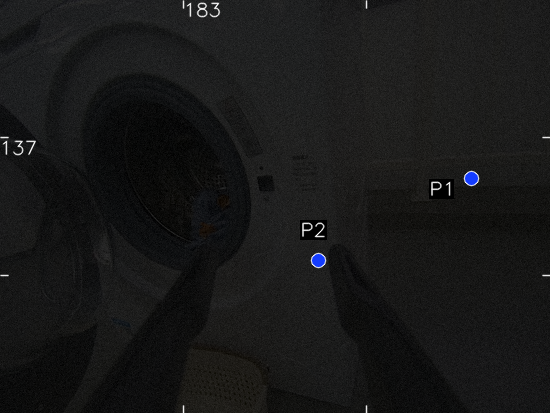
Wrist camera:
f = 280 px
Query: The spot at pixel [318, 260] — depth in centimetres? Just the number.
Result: 40.0
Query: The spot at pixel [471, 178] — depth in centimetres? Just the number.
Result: 123.9
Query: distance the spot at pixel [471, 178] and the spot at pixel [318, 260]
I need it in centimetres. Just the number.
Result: 116.3
